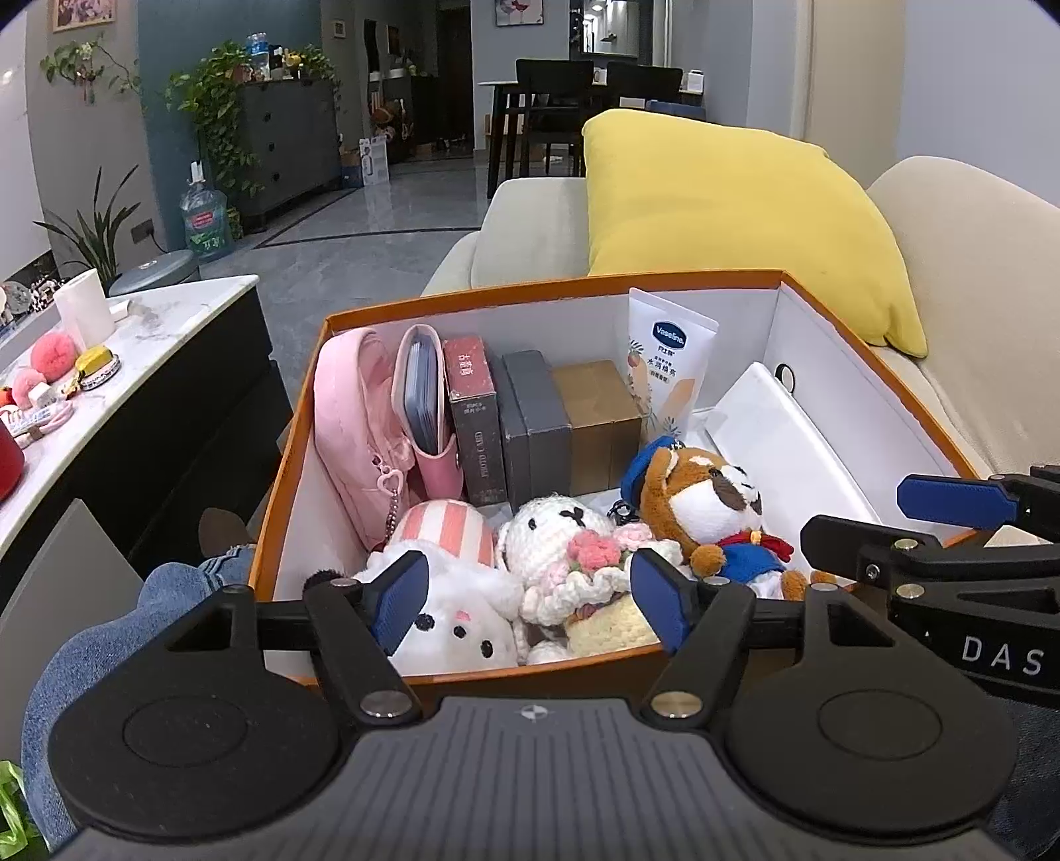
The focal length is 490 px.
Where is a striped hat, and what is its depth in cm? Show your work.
Position in the image: (450, 530)
Endpoints: (403, 516), (493, 538)
Size in the image = √((493 - 403)² + (538 - 516)²) = 93 px
Physical size ≈ 4.2 cm
Distance from the camera = focal length × physical size / size in the image = 490 × 4.2 / 93 = 22.1 cm
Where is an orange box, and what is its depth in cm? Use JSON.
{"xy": [549, 289], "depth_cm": 27.0}
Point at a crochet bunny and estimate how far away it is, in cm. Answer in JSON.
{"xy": [564, 530], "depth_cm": 21.3}
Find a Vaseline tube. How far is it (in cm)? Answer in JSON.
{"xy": [666, 357], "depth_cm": 26.3}
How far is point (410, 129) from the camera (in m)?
3.498
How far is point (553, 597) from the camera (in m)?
0.187
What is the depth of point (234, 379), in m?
0.686
